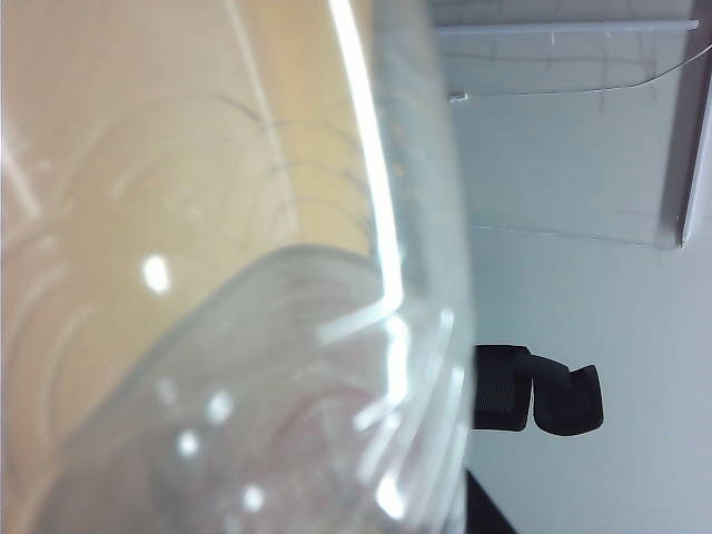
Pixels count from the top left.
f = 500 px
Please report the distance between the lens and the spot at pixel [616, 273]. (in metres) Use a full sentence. The range from the camera to the spot at pixel [616, 273] is 1.517 metres.
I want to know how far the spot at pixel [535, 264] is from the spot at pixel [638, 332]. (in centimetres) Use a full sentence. The real-world distance between the spot at pixel [535, 264] and the spot at pixel [638, 332] is approximately 35.6 centimetres.
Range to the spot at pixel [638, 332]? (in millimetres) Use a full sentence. Along the camera's viewing axis, the spot at pixel [638, 332] is 1534 millimetres out.
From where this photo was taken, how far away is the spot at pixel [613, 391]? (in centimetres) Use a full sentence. The range from the camera to the spot at pixel [613, 391] is 160.3 centimetres.
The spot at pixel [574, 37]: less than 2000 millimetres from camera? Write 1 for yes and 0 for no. 1
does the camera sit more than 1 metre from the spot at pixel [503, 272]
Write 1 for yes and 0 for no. 1
